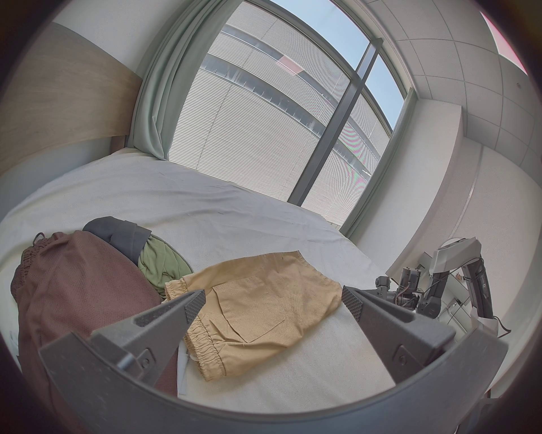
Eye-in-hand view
Input: Where along the depth axis is pixel (281, 123), counting from the camera in m?
Output: The scene depth at pixel (281, 123) is 1.191 meters.
Input: For the log: distance between pixel (198, 131) and pixel (145, 287) in m?
Output: The real-world distance between pixel (198, 131) and pixel (145, 287) is approximately 1.137 meters.
Input: What depth would a depth sensor at the camera report for pixel (327, 202) in m?
Output: In this image, the depth of pixel (327, 202) is roughly 1.792 meters.
Input: What's the distance from my viewpoint to pixel (198, 131) in m?
Output: From the look of it, pixel (198, 131) is 0.948 meters from the camera.
